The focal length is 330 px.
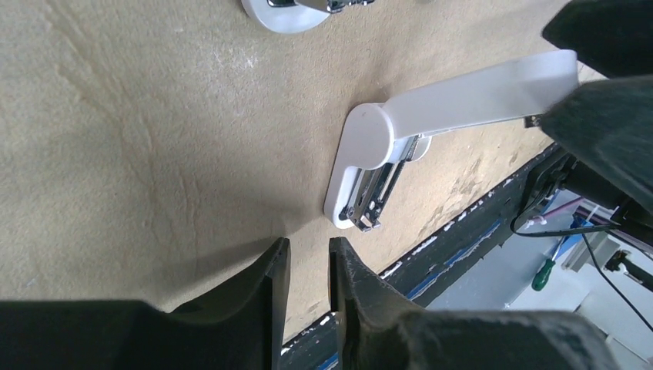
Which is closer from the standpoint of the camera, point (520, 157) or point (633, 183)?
point (633, 183)

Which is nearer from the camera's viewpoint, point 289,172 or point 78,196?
point 78,196

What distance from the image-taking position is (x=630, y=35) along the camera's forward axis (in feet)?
0.338

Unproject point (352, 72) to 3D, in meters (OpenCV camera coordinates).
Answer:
(0.008, -0.044, 0.126)

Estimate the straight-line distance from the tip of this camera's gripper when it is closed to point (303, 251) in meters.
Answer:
0.023

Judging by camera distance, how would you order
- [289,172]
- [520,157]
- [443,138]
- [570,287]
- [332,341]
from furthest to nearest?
[570,287], [520,157], [332,341], [443,138], [289,172]

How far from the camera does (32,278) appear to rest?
0.092 metres

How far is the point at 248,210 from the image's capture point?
0.130 meters

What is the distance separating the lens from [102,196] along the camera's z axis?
9.3 cm

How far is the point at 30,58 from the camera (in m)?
0.069

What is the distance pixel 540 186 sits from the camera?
36.4 cm

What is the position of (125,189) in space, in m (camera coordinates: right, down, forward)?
(-0.060, 0.000, 0.096)

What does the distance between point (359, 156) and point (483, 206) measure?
21.8 cm

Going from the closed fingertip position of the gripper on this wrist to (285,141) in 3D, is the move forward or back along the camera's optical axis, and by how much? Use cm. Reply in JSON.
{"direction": "back", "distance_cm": 2.4}

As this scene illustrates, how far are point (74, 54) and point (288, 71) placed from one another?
0.187ft

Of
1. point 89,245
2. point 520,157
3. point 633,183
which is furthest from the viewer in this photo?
point 520,157

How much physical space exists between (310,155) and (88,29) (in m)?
0.081

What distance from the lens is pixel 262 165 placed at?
0.123 m

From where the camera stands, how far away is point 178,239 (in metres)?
0.117

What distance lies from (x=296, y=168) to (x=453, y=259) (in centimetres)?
24.2

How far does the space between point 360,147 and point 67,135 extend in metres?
0.094

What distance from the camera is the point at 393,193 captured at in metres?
0.196

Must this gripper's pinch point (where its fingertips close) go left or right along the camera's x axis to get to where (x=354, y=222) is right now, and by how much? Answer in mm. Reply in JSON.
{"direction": "right", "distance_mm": 19}

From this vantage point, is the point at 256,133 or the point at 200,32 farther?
the point at 256,133

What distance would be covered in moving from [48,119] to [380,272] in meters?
0.213

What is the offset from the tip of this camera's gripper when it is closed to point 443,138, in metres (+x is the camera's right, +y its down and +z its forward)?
(0.075, -0.055, 0.050)

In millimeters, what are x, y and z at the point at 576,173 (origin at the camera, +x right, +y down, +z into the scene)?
(285, -18, 381)
